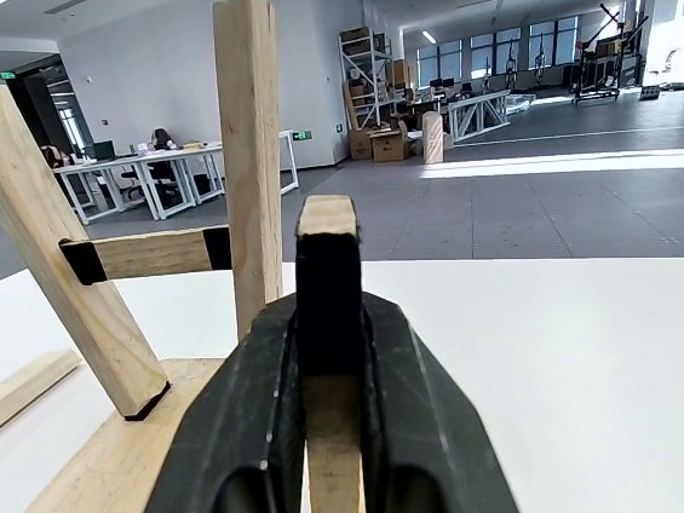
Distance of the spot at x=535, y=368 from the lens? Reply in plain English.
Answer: The depth is 26.7 centimeters.
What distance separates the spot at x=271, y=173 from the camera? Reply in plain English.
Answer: Looks like 18.4 centimeters.
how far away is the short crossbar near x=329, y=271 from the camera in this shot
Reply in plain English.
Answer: About 7.0 centimeters from the camera.
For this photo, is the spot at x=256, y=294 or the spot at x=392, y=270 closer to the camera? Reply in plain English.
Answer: The spot at x=256, y=294 is the nearer one.
